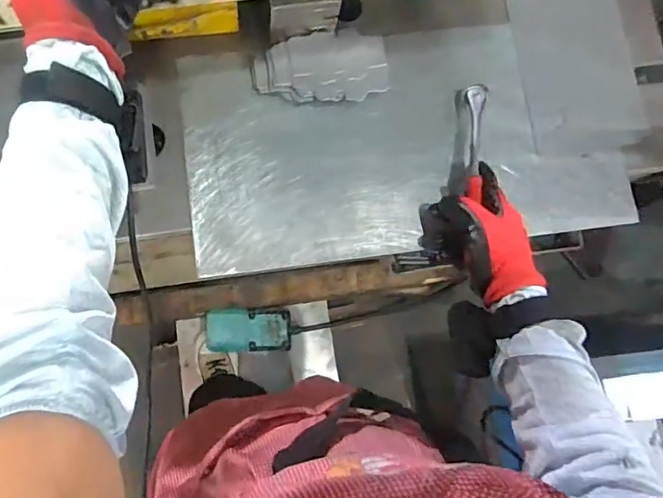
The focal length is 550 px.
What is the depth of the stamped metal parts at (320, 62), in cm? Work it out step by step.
Edge pixels: (251, 70), (388, 64)
Real size ≈ 15.7 cm
Size in the image = √((388 - 251)² + (70 - 64)²) = 137 px
Depth = focal length × real size / size in the image = 550 × 15.7 / 137 = 63.0 cm
